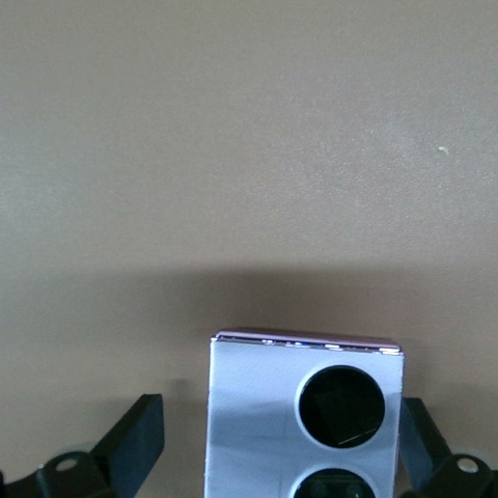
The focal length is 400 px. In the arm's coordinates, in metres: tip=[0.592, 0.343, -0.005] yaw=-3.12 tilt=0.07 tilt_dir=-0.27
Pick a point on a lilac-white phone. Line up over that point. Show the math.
Lilac-white phone: at (303, 415)
Spot straight below the gripper: (283, 405)
Gap right in the picture ≈ 0.009 m
Gap up in the picture ≈ 0.002 m
Picture right, in the arm's axes = (cos(yaw), sin(yaw)) = (cos(-3.12), sin(-3.12)) = (-1.000, -0.022)
Picture up, in the arm's axes = (-sin(yaw), cos(yaw)) = (0.022, -1.000)
Move = gap right × picture right + gap up × picture up = 0.009 × (-1.000, -0.022) + 0.002 × (0.022, -1.000) = (-0.009, -0.002) m
Goal = tip + move = (0.592, 0.343) + (-0.009, -0.002) = (0.583, 0.341) m
Distance to move = √((-0.009)² + (-0.002)²) = 0.009 m
Lined up before moving (within 0.02 m)? 0.009 < 0.02, so yes
